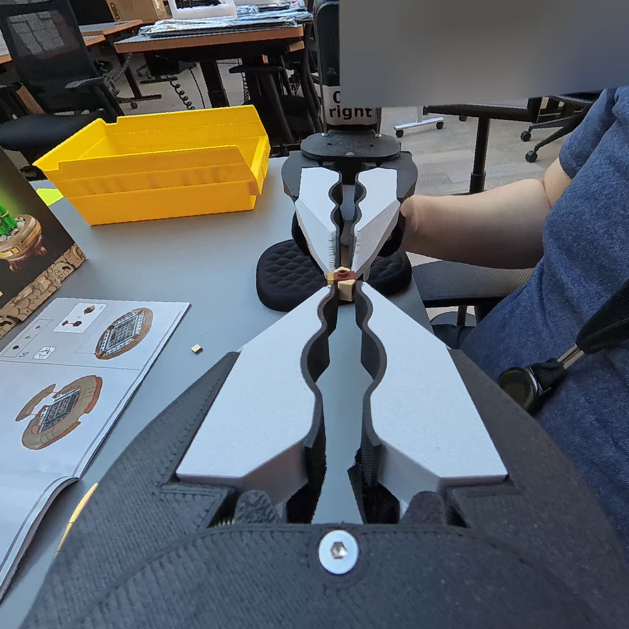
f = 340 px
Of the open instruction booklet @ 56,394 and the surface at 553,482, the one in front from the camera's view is the surface at 553,482.
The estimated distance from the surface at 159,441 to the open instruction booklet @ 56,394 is 34.0 centimetres.
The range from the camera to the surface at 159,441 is 7.5 centimetres.
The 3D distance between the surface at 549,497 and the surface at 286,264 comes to 38.0 centimetres.
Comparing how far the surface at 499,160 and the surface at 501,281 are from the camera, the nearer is the surface at 501,281.
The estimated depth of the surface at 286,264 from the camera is 41.6 centimetres.
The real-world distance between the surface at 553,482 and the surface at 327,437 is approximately 22.5 centimetres.
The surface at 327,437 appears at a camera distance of 27.1 centimetres.
